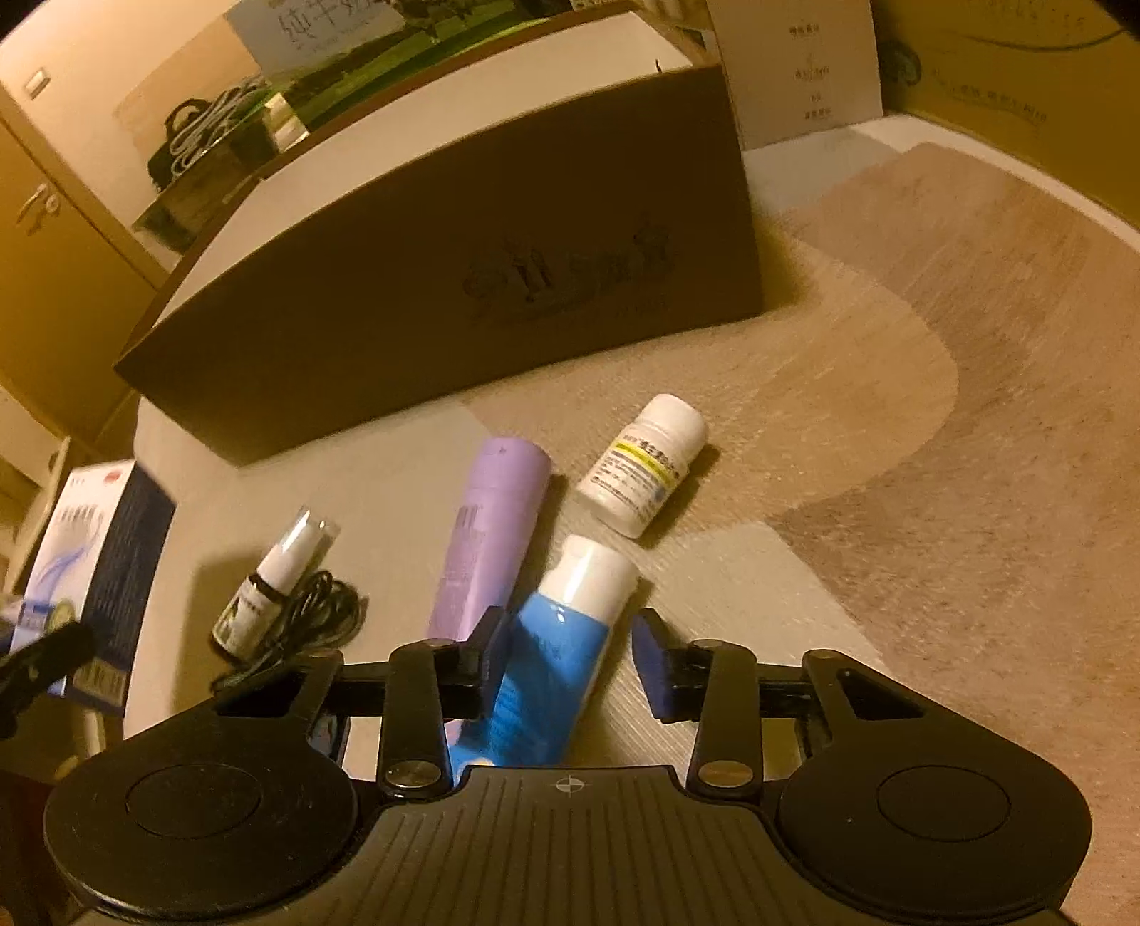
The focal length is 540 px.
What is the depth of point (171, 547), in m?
0.311
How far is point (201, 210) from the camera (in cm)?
42.5
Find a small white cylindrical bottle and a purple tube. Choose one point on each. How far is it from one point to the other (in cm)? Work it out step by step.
Small white cylindrical bottle: at (627, 486), depth: about 17.2 cm
Purple tube: at (508, 477), depth: about 19.0 cm
Difference in the image plane: about 4.1 cm
Depth difference = 19.0 - 17.2 = 1.8 cm
Total distance = sqrt(difference in the image plane^2 + depth difference^2) = sqrt(4.1^2 + 1.8^2) = 4.5 cm
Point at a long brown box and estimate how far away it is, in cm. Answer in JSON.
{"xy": [588, 223], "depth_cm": 18.1}
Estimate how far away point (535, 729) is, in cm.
14.6
